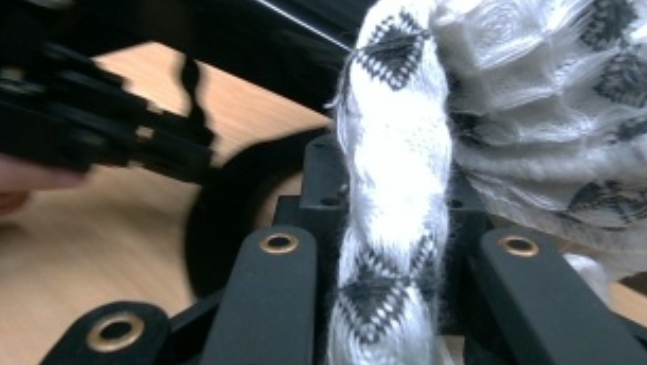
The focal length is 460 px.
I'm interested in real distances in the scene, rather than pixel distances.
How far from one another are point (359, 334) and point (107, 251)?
267mm

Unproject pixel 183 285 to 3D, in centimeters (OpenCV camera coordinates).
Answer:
(-8.2, 6.0, 27.5)

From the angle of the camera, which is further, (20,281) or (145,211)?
(145,211)

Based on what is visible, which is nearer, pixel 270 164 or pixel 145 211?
pixel 145 211

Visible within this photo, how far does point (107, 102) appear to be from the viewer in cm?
24.3

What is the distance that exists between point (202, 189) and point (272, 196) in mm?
53

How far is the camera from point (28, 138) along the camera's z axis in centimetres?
21.0

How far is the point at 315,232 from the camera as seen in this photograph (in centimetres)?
8.4

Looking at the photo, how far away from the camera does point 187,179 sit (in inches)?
10.88

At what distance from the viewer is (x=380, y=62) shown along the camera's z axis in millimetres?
78

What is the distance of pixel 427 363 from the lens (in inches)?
2.68

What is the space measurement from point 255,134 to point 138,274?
0.566ft

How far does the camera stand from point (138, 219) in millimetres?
319

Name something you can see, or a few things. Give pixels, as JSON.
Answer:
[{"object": "bunched cloth", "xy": [573, 62]}]

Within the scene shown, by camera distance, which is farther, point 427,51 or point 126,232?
point 126,232

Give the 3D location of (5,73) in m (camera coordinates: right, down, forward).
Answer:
(-0.143, -0.049, 0.206)

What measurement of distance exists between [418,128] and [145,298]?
0.774 feet

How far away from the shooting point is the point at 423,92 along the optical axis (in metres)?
0.076
